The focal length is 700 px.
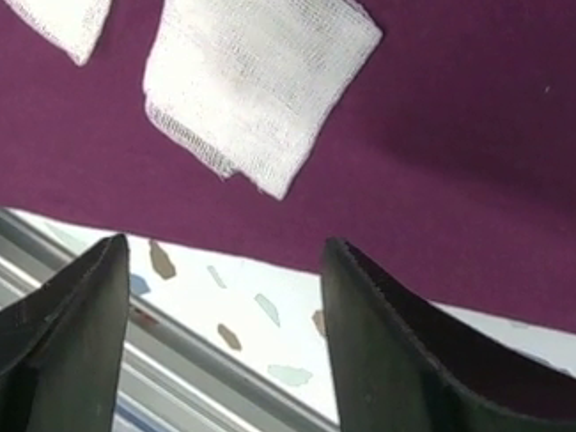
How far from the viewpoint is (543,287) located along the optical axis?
0.18 metres

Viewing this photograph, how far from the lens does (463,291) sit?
0.619 feet

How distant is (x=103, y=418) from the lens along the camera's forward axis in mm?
120

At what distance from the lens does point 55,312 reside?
0.323 ft

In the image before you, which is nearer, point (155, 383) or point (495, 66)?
point (495, 66)

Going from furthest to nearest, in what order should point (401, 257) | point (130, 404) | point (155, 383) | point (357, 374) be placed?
point (130, 404) > point (155, 383) > point (401, 257) > point (357, 374)

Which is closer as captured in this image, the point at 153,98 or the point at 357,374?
the point at 357,374

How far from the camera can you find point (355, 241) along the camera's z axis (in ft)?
0.64

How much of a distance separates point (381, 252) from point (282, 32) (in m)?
0.07

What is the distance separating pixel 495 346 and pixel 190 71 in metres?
0.12

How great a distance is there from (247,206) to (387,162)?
0.05 metres

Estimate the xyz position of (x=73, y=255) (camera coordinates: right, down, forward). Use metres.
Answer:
(-0.089, 0.017, 0.286)

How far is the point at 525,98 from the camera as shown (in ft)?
0.48

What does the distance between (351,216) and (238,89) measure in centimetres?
4.6

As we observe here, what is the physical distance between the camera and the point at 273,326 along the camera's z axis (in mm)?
245

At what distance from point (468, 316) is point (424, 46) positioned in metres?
0.08

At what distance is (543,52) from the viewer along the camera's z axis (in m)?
0.14

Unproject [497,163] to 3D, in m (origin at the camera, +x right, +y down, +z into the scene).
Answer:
(0.046, -0.012, 0.158)

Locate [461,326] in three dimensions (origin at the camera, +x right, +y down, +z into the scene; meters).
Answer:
(0.024, 0.015, 0.099)

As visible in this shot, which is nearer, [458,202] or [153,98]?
[458,202]

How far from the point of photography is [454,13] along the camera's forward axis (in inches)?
5.52

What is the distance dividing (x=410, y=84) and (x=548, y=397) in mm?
98

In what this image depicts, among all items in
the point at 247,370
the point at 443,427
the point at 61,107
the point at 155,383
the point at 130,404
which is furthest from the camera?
the point at 130,404
